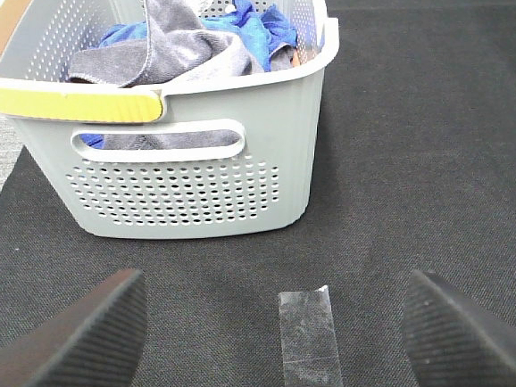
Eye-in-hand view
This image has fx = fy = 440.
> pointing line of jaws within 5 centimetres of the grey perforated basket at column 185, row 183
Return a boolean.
False
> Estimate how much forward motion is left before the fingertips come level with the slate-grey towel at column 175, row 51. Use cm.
Approximately 34.8 centimetres.
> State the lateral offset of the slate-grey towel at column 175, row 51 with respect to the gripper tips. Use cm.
9.3 centimetres to the left.
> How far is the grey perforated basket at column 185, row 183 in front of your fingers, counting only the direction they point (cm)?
Approximately 23.6 centimetres.
